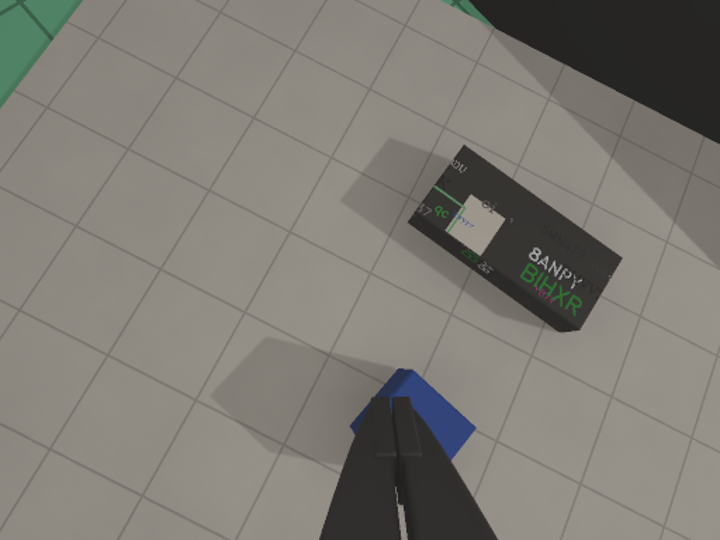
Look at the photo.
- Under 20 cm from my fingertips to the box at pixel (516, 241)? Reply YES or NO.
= YES.
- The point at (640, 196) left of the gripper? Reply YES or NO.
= NO.
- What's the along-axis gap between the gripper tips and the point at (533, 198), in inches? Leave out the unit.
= 5.4
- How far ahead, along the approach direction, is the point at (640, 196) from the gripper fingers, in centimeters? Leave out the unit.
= 16.7
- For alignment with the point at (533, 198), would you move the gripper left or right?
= right
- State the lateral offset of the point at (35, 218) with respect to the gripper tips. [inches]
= 6.9 left
